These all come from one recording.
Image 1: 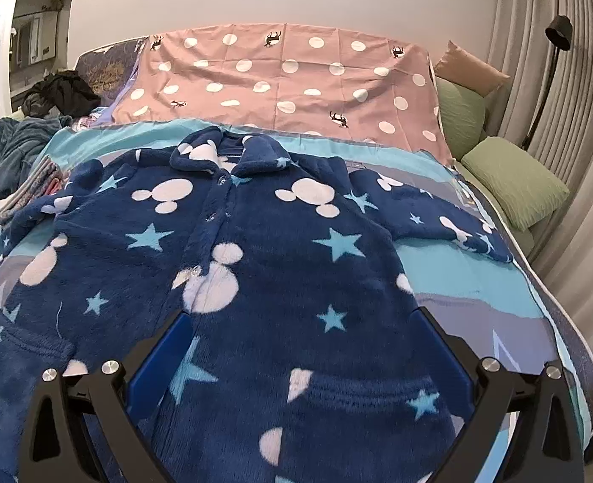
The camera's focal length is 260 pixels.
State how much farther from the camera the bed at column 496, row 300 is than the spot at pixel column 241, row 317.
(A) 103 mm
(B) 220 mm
A
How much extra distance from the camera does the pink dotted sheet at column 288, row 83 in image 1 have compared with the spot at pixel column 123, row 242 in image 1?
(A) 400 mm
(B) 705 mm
B
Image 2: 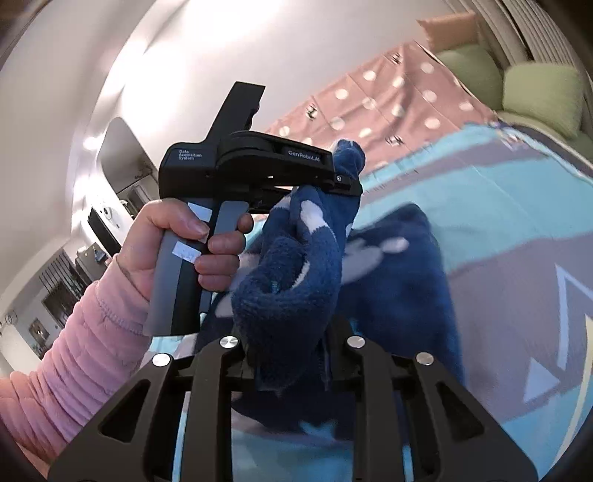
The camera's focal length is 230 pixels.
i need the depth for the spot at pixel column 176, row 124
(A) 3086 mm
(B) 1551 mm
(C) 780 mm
B
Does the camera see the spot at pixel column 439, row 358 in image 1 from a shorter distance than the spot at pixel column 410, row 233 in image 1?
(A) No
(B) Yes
B
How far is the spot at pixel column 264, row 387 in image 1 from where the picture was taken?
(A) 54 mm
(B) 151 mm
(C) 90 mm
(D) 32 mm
B
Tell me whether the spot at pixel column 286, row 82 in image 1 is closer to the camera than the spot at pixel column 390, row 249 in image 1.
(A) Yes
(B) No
B
